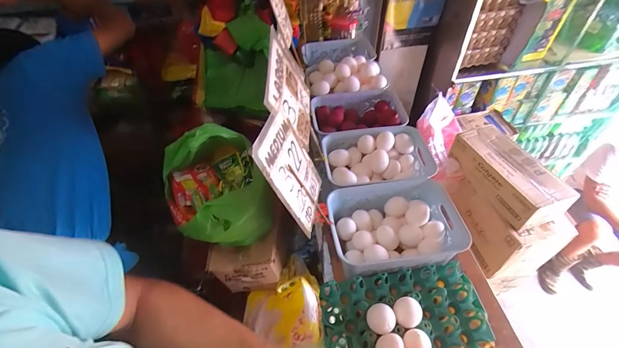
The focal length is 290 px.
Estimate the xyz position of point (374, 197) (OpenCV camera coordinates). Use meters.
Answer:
(0.144, 0.053, 0.643)

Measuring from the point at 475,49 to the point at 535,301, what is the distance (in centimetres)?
161.8

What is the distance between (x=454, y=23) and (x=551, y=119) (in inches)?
46.92

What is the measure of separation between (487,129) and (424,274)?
1003 millimetres

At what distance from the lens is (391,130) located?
739 mm

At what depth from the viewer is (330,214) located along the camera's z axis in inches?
24.08

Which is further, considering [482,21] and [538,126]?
[538,126]

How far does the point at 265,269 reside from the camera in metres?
0.882

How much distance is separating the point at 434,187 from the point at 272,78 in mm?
423

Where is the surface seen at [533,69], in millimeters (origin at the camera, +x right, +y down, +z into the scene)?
(1304, -605, 1693)

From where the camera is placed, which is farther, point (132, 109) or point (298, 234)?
point (132, 109)

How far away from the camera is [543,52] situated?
1668mm

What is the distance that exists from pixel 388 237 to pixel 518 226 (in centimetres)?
81.0

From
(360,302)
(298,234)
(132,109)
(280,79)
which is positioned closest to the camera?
(280,79)

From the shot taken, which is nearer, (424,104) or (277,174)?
(277,174)

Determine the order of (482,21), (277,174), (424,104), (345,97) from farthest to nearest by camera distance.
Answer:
(424,104)
(482,21)
(345,97)
(277,174)

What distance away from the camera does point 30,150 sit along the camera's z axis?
0.792 meters

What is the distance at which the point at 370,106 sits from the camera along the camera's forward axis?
881 millimetres

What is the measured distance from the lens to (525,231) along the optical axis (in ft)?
3.602

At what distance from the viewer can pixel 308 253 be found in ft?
3.708

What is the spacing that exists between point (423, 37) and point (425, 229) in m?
1.413

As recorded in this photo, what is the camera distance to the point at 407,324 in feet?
1.584

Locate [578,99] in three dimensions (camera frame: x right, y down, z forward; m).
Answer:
(1.798, -0.498, 1.944)
